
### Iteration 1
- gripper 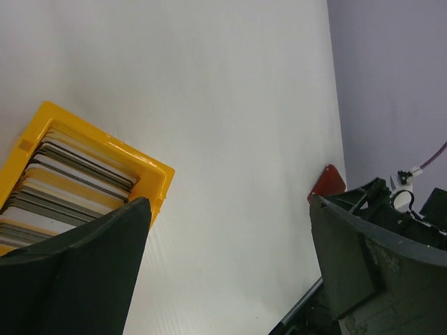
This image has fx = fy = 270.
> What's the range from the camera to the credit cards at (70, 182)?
Around 23.9 centimetres.
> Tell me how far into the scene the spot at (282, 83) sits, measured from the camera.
About 49.0 centimetres from the camera.

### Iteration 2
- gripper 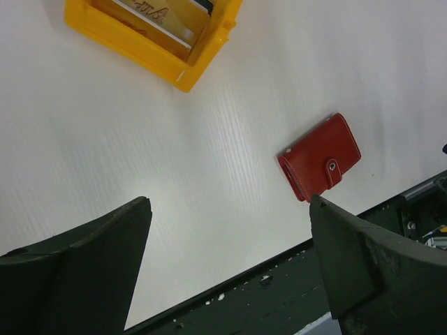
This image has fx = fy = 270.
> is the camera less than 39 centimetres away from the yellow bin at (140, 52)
Yes
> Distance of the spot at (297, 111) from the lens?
The camera is 34.9 centimetres from the spot at (297, 111).
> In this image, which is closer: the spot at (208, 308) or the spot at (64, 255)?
The spot at (64, 255), by the look of it.

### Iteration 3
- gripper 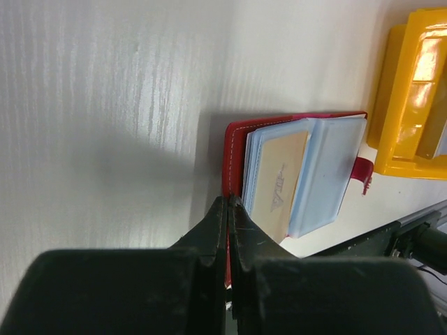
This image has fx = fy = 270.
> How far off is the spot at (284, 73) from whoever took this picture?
That's 15.9 centimetres.
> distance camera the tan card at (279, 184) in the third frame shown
I'd estimate 17.3 centimetres.

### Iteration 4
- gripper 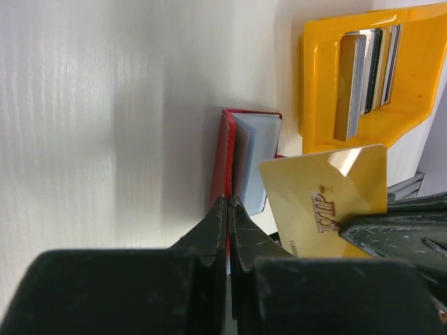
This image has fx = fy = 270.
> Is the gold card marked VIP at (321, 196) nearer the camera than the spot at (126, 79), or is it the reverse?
The gold card marked VIP at (321, 196) is closest.
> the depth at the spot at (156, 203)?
20.1 centimetres from the camera.

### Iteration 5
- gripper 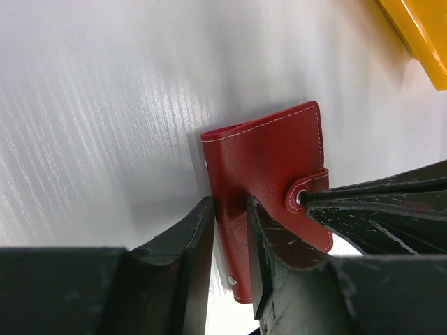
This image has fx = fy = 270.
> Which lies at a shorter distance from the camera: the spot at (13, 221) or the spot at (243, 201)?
Pretty sure it's the spot at (13, 221).
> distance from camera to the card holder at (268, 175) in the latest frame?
15.1 centimetres.
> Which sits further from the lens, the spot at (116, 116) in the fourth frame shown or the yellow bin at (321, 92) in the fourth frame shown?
The yellow bin at (321, 92) in the fourth frame shown lies farther out.
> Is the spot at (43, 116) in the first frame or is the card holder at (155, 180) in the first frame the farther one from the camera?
The card holder at (155, 180) in the first frame is farther.
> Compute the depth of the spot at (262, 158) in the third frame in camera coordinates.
Its depth is about 14.9 centimetres.
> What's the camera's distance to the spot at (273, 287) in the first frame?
It's 49.6 centimetres away.
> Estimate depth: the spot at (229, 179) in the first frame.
41.3 centimetres or so.
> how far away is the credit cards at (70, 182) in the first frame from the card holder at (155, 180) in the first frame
Looks like 7.3 centimetres.
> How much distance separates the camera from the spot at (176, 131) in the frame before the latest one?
About 19.3 centimetres from the camera.
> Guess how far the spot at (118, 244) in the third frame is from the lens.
Looks like 13.6 centimetres.
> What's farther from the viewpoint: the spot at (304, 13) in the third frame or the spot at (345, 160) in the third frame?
It's the spot at (345, 160) in the third frame.
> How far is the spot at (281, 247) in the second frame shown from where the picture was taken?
About 37.2 centimetres.
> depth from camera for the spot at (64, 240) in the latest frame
11.8 centimetres from the camera.
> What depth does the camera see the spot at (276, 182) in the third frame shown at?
Somewhere near 17.0 centimetres.
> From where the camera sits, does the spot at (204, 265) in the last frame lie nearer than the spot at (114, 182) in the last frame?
Yes
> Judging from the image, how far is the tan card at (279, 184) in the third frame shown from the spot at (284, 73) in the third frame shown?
It comes to 6.8 centimetres.
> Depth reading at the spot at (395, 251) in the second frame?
Approximately 7.4 centimetres.
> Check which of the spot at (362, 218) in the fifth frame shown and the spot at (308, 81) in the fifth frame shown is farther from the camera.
The spot at (308, 81) in the fifth frame shown is more distant.
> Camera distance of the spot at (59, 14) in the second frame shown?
That's 24.7 centimetres.
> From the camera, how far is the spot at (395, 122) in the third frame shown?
The depth is 20.5 centimetres.
